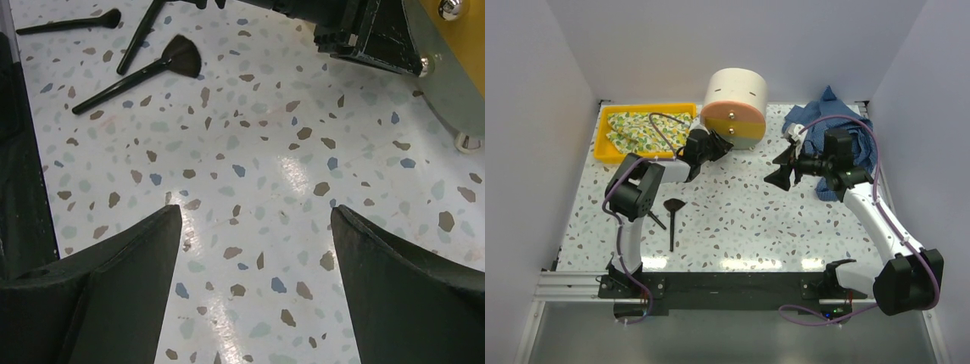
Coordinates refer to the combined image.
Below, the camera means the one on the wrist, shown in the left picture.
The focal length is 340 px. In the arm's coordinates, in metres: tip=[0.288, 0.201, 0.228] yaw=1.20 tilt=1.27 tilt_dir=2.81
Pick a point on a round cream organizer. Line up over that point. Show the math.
Round cream organizer: pixel (472, 49)
Going straight down, the gripper lands at: (285, 269)
Gap right in the picture ≈ 0.160 m
Gap up in the picture ≈ 0.148 m
Picture right, in the arm's axes = (cos(yaw), sin(yaw)) = (cos(1.20), sin(1.20)) = (0.362, 0.932)
Picture up, in the arm's axes = (-sin(yaw), cos(yaw)) = (-0.932, 0.362)
Move = gap right × picture right + gap up × picture up = 0.160 × (0.362, 0.932) + 0.148 × (-0.932, 0.362) = (-0.080, 0.203) m
Target = tip + move = (0.288, 0.201) + (-0.080, 0.203) = (0.208, 0.404) m
Length of the move = √((-0.080)² + 0.203²) = 0.218 m
Lined up to begin with (within 0.02 m)? 0.218 ≥ 0.02, so no
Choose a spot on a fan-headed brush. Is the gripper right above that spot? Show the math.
Fan-headed brush: pixel (145, 68)
Going straight down, the gripper lands at: (285, 269)
Gap right in the picture ≈ -0.180 m
Gap up in the picture ≈ 0.262 m
Picture right, in the arm's axes = (cos(yaw), sin(yaw)) = (cos(1.20), sin(1.20)) = (0.362, 0.932)
Picture up, in the arm's axes = (-sin(yaw), cos(yaw)) = (-0.932, 0.362)
Move = gap right × picture right + gap up × picture up = -0.180 × (0.362, 0.932) + 0.262 × (-0.932, 0.362) = (-0.309, -0.073) m
Target = tip + move = (0.288, 0.201) + (-0.309, -0.073) = (-0.021, 0.128) m
Length of the move = √((-0.309)² + (-0.073)²) = 0.318 m
Lined up (within 0.02 m)? 0.318 ≥ 0.02, so no
